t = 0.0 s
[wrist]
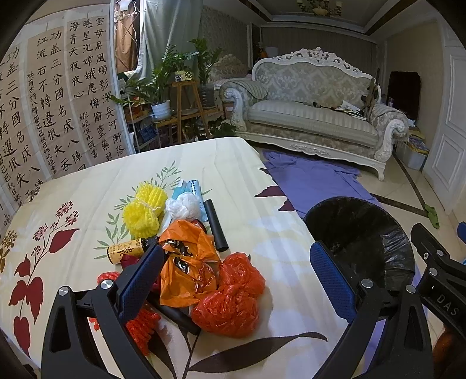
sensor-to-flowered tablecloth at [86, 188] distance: 13.0 inches
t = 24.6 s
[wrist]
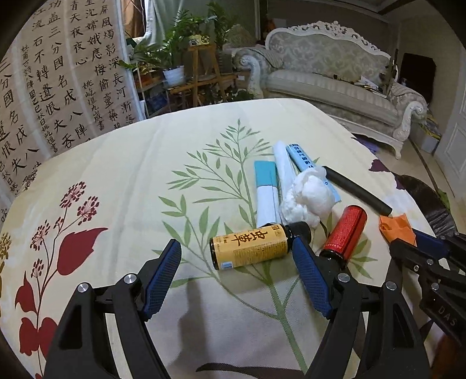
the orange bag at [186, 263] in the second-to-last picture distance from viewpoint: 5.8 inches
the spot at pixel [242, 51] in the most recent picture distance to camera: 52.5 inches
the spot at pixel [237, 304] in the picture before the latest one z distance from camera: 4.6 inches
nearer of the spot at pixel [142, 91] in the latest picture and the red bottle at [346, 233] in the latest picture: the red bottle at [346, 233] in the latest picture
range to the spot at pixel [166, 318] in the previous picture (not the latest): 5.4 inches
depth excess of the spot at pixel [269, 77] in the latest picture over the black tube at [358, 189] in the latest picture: 48.4 inches
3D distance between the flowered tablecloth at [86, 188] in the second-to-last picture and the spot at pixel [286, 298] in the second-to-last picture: 17.9 inches
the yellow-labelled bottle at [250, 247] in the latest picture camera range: 4.4 inches
